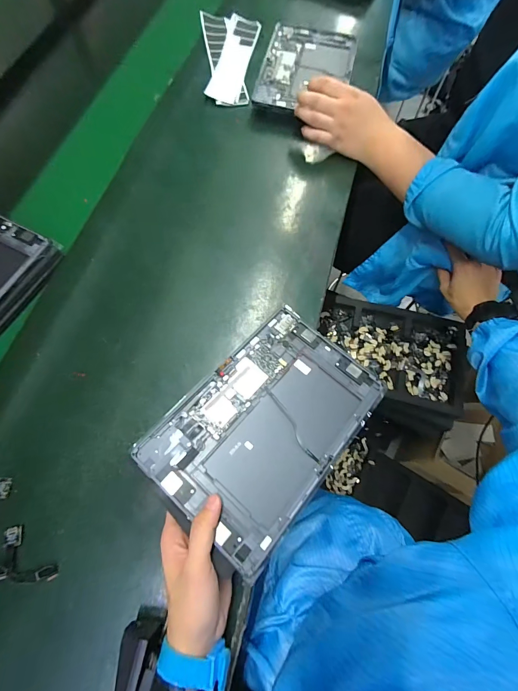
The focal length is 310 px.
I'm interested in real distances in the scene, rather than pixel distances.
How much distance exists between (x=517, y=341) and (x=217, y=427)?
0.433m

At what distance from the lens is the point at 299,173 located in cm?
56.0

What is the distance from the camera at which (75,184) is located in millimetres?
571

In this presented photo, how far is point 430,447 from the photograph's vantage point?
0.789 metres

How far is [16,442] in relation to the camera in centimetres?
37.2

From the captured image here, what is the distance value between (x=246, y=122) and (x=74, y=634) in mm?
768

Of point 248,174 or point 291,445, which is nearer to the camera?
point 291,445

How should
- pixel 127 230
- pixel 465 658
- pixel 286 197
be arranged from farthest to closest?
pixel 286 197 → pixel 127 230 → pixel 465 658

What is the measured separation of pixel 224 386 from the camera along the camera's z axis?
1.198 ft

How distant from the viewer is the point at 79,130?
0.557m

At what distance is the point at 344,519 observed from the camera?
0.463m

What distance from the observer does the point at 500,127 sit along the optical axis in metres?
0.422

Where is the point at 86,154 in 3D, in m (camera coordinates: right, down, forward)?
(-0.320, -0.355, 0.574)

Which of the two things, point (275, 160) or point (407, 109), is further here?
point (407, 109)

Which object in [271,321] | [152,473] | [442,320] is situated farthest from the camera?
[442,320]

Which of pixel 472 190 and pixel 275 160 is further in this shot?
pixel 275 160

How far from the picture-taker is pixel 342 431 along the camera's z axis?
35.7 centimetres

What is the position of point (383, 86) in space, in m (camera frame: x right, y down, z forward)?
(0.421, -0.876, 1.047)

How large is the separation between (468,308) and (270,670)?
582 mm

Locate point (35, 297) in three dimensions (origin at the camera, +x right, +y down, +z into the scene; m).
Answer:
(-0.318, -0.069, 0.440)

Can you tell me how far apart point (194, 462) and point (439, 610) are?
9.08 inches

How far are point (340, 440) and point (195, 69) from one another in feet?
2.428

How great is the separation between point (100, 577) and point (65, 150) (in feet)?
2.166
